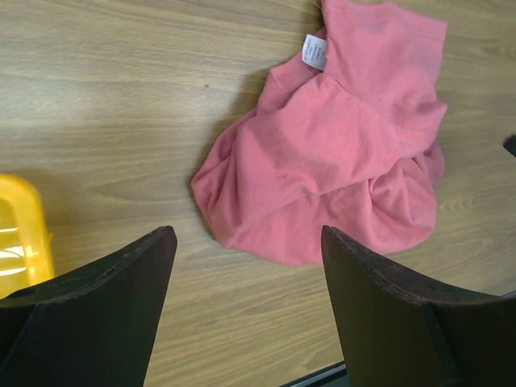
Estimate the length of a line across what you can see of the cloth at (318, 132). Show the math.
Physical size ≈ 19.7 cm
Endpoints: (226, 129), (435, 137)
Size in the image = √((435 − 226)² + (137 − 129)²) = 209 px
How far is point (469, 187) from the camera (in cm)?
45.7
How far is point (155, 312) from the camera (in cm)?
12.2
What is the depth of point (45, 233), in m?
0.178
